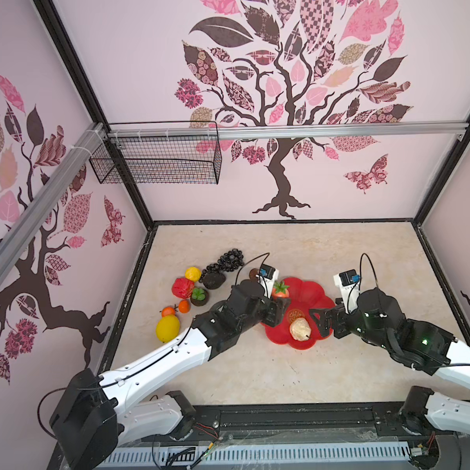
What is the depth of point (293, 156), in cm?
105.8
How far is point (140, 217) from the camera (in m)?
1.20
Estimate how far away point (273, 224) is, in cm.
123.4
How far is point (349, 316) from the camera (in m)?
0.62
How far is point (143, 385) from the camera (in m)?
0.45
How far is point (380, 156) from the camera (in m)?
1.06
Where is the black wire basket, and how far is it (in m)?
(121, 160), 1.002 m
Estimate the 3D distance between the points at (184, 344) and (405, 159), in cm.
101.6
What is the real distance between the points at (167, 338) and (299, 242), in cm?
60.6
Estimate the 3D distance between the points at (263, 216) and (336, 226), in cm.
32.0
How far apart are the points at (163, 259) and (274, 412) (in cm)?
68.3
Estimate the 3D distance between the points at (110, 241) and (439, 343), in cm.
100.8
